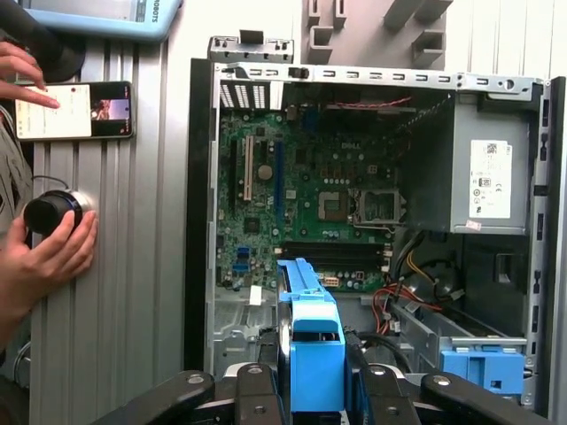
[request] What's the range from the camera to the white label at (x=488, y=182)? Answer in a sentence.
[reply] The z-distance from the camera to the white label at (x=488, y=182) is 34.9 centimetres.
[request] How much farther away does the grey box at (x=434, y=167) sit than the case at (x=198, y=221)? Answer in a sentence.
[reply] The depth of the grey box at (x=434, y=167) exceeds that of the case at (x=198, y=221) by 6.2 centimetres.
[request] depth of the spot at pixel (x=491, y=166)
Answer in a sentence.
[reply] As far as I can tell, the spot at pixel (x=491, y=166) is 34.8 centimetres from the camera.
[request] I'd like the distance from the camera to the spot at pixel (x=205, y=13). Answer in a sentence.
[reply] The estimated depth of the spot at pixel (x=205, y=13) from the camera is 48.9 centimetres.
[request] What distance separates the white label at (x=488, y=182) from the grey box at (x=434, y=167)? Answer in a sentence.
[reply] Taking depth into account, the white label at (x=488, y=182) and the grey box at (x=434, y=167) are 5.7 centimetres apart.
